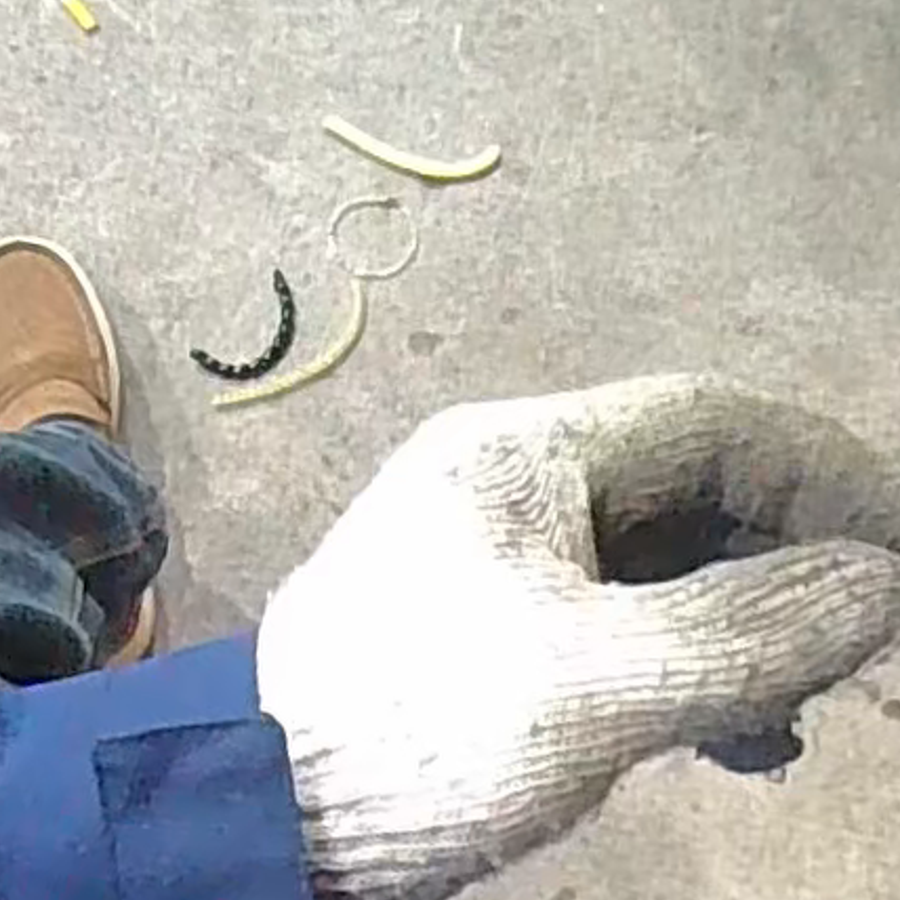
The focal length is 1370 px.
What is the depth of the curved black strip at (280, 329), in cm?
89.0
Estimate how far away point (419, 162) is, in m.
0.93
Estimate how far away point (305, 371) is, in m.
0.88
